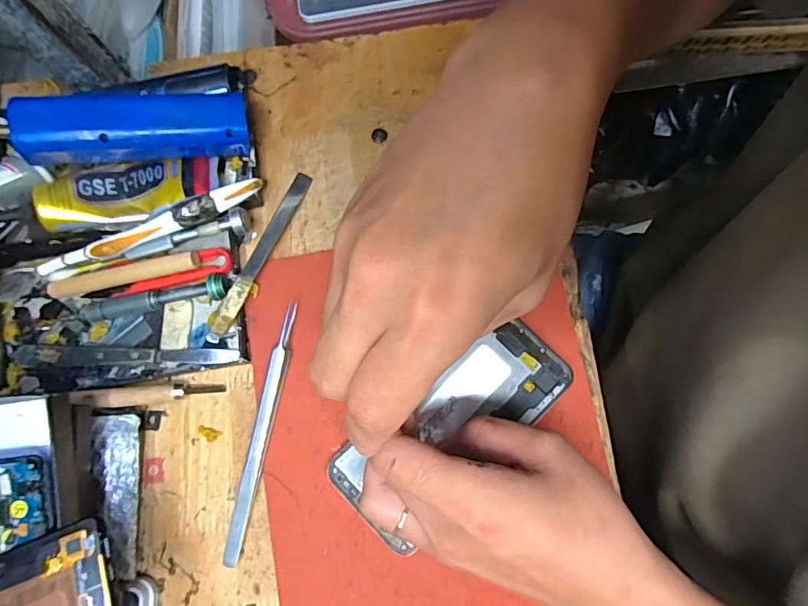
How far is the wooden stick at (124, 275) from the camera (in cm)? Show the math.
Edges: (46, 293), (200, 258)
Real size across the line of sight: about 10.1 cm
Size in the image = sqrt((200 - 46)^2 + (293 - 258)^2) = 158 px
Focal length: about 500 px
Depth = focal length * real size / size in the image = 500 * 10.1 / 158 = 32.0 cm
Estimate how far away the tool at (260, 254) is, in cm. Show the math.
Edges: (310, 176), (212, 337)
Real size across the line of sight: about 12.3 cm
Size in the image = sqrt((310 - 212)^2 + (337 - 176)^2) = 188 px
Depth = focal length * real size / size in the image = 500 * 12.3 / 188 = 32.7 cm
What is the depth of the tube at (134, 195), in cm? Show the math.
Edges: (32, 204), (211, 187)
Real size across the line of sight: about 11.6 cm
Size in the image = sqrt((211 - 32)^2 + (204 - 187)^2) = 180 px
Depth = focal length * real size / size in the image = 500 * 11.6 / 180 = 32.2 cm
